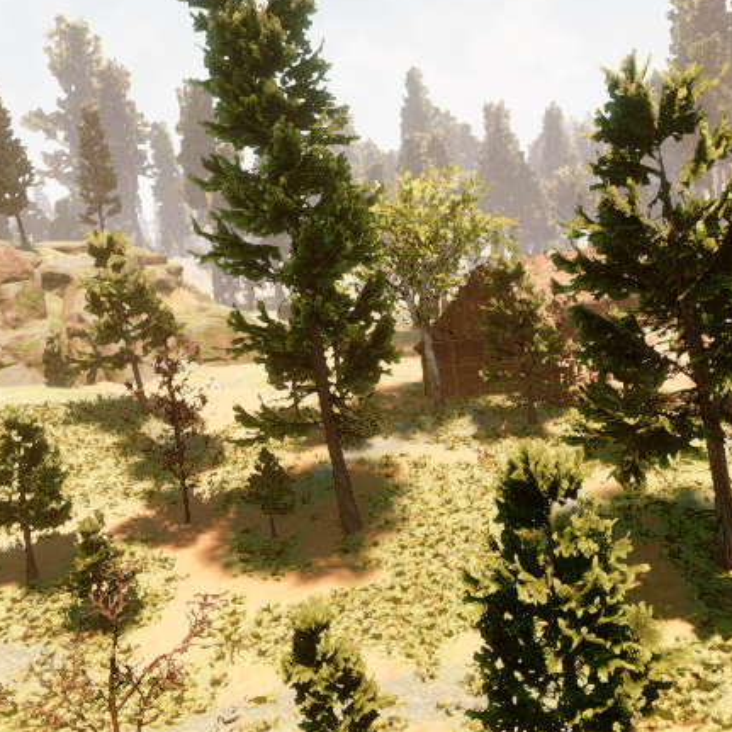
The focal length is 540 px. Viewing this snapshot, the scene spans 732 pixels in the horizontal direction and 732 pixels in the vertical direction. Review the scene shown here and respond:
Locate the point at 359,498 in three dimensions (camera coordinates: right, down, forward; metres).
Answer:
(-0.21, 5.70, 25.07)

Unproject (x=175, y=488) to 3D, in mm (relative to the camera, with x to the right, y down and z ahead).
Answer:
(-9255, 5804, 28300)

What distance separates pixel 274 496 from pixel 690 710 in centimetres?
1520

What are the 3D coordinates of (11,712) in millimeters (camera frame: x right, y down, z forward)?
(-8620, 8329, 14999)

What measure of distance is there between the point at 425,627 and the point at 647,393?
39.6ft

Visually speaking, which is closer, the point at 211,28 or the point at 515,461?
the point at 515,461

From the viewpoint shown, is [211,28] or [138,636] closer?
[211,28]

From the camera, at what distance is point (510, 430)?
28121mm

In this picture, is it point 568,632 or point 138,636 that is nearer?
point 568,632

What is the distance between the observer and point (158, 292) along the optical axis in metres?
61.0

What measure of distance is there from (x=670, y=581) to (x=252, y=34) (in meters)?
21.2

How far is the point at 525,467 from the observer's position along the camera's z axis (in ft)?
26.3

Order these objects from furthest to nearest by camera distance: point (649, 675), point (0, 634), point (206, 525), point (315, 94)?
point (206, 525) → point (315, 94) → point (0, 634) → point (649, 675)

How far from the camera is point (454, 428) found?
29.4m

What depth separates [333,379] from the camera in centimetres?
4524

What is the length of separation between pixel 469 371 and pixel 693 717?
977 inches

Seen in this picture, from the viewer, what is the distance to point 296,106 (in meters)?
19.7

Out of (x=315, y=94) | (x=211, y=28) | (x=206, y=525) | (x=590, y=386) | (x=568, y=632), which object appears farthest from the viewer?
(x=206, y=525)

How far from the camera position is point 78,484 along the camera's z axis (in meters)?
28.0

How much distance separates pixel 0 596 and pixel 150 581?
472 centimetres

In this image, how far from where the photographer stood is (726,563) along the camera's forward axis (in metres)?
15.4

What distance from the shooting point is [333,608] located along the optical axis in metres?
18.7

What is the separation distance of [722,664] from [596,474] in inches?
392
